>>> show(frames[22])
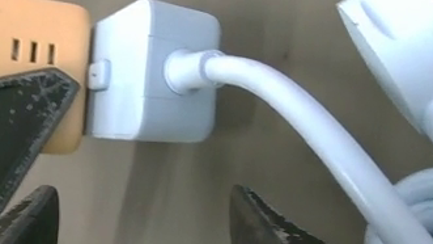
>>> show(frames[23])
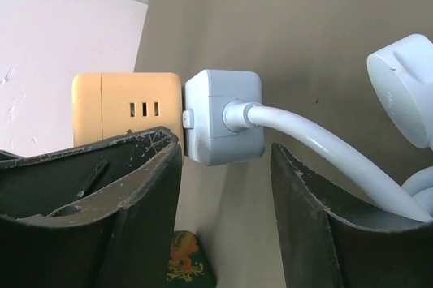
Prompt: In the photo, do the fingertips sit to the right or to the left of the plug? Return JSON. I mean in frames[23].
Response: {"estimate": "right"}

